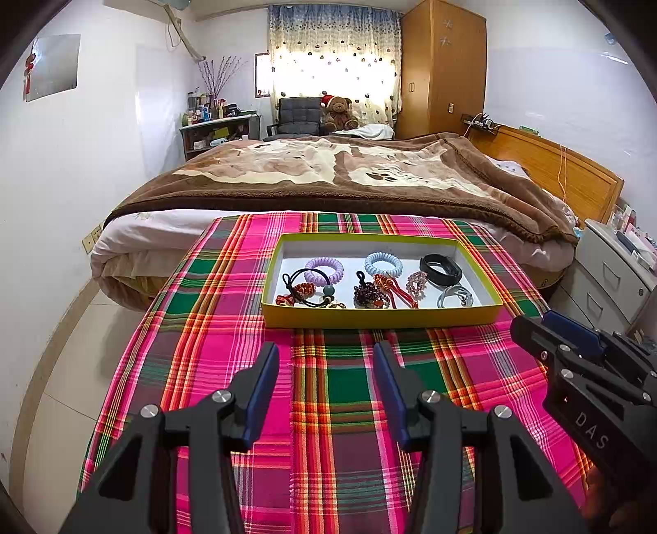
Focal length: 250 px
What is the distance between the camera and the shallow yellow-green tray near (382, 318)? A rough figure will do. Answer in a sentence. Relative to the camera, the shallow yellow-green tray near (382, 318) sits at a depth of 249 mm.
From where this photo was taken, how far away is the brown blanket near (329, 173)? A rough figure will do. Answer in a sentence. The photo places the brown blanket near (329, 173) at a depth of 902 mm.
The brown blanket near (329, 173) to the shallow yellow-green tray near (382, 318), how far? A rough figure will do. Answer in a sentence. In the real scene, the brown blanket near (329, 173) and the shallow yellow-green tray near (382, 318) are separated by 796 mm, point to point.
